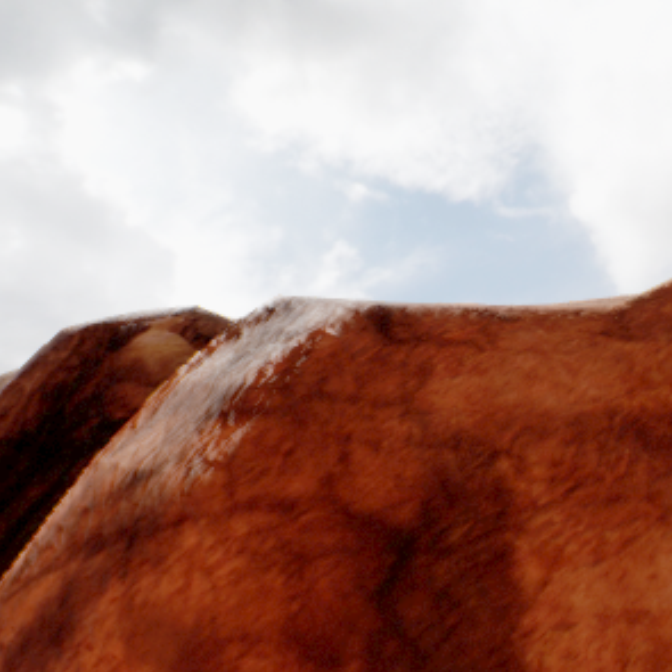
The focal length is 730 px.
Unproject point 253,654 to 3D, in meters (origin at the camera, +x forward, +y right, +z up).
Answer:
(2.62, -0.25, -1.08)

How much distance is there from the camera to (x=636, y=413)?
3.30 meters

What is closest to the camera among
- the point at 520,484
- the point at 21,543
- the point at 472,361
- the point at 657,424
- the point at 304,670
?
the point at 304,670

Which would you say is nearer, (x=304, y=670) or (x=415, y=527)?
(x=304, y=670)

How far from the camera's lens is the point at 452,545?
271 centimetres

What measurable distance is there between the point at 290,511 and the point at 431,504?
57 centimetres

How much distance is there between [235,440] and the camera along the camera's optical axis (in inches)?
139

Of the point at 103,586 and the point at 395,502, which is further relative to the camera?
the point at 103,586

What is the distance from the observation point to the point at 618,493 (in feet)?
9.75

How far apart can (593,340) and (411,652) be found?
2115mm

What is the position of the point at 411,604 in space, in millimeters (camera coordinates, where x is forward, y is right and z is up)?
(2495, 270, -912)

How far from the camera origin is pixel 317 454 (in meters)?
3.36

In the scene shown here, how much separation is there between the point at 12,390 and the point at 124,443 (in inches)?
213

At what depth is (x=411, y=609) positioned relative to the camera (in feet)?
8.13

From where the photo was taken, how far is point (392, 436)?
11.0 feet

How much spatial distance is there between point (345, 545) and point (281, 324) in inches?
80.8

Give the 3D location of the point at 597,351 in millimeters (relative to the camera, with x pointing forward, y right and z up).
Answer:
(3714, 1407, -95)

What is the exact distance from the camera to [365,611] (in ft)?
8.30

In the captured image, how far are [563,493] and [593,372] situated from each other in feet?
2.89

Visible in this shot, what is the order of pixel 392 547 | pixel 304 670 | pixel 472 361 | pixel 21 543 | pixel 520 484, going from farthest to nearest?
pixel 21 543, pixel 472 361, pixel 520 484, pixel 392 547, pixel 304 670

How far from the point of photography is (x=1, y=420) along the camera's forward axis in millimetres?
8759

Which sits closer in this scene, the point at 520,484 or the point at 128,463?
the point at 520,484

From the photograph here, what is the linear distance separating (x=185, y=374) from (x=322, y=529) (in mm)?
1954
